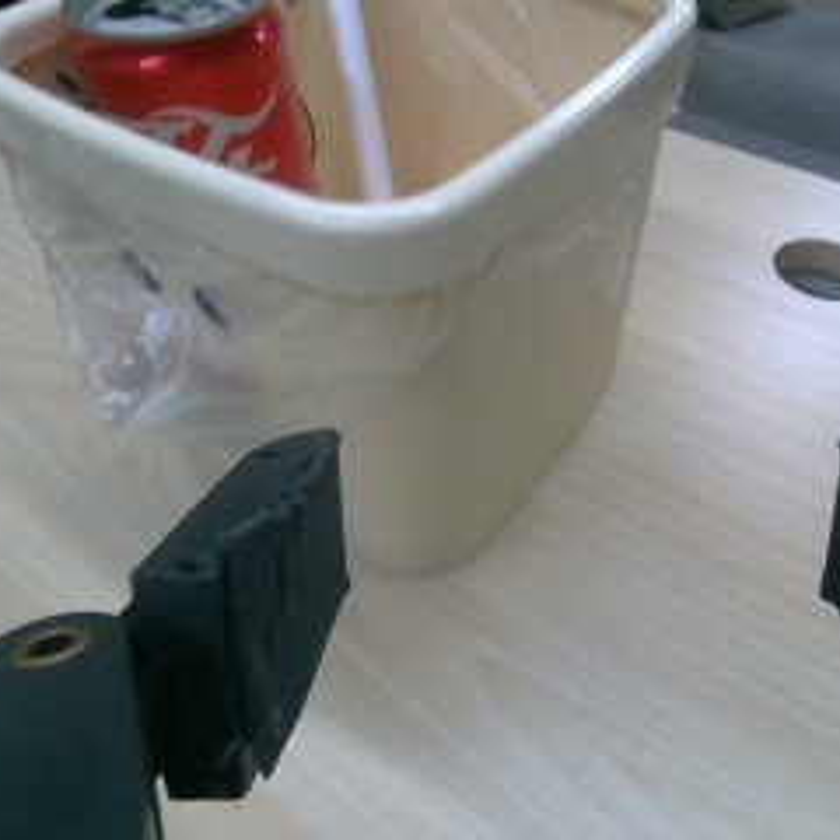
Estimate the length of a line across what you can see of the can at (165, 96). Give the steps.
Real size ≈ 5.6 cm
Edges: (85, 96), (299, 96)
Apparent size = 299 − 85 = 214 px
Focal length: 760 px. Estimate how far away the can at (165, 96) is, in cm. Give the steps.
Distance from the camera = focal length × real size ÷ apparent size = 760 × 5.6 ÷ 214 = 19.9 cm
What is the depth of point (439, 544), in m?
0.246
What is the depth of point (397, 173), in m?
0.332
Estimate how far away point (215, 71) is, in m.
0.196
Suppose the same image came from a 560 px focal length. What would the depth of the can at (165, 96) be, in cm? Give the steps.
Distance from the camera = focal length × real size ÷ apparent size = 560 × 5.6 ÷ 214 = 14.7 cm
